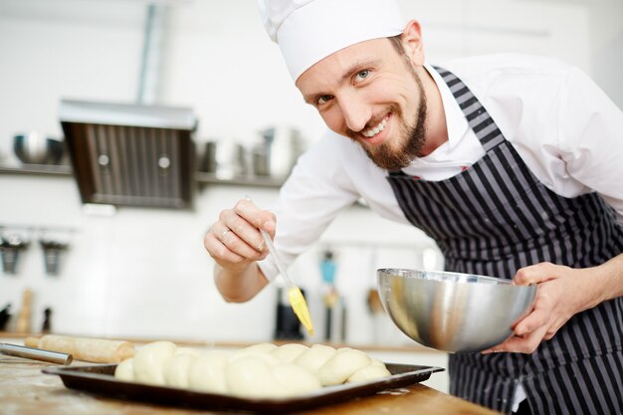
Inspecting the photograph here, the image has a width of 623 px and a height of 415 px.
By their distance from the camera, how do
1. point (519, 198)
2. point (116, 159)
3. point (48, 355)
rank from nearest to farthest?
1. point (48, 355)
2. point (519, 198)
3. point (116, 159)

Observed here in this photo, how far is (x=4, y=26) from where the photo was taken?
10.3 feet

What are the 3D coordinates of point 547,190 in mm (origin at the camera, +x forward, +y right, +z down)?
(1186, 560, -40)

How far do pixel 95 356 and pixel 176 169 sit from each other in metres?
1.87

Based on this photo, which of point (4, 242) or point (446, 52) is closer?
point (4, 242)

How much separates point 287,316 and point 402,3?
2235 millimetres

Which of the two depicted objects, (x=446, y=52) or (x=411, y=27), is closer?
(x=411, y=27)

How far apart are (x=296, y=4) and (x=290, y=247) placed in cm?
69

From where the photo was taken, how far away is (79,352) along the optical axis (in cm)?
108

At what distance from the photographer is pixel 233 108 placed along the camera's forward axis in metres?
3.20

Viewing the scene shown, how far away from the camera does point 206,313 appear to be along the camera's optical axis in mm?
2992

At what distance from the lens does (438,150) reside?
1.20 meters

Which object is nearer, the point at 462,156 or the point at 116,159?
the point at 462,156

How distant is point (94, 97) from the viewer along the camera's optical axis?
123 inches

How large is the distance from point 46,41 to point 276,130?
161 centimetres

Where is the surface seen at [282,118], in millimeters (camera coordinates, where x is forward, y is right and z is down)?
(3227, -189, -571)

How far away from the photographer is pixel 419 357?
268cm

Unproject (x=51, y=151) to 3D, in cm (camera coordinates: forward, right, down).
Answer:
(281, -146, -31)

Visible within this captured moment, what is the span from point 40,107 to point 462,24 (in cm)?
280

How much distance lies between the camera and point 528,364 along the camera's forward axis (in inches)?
46.5

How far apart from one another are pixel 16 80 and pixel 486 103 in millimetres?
2972

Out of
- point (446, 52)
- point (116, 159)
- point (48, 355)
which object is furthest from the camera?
point (446, 52)

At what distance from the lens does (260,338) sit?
295 cm
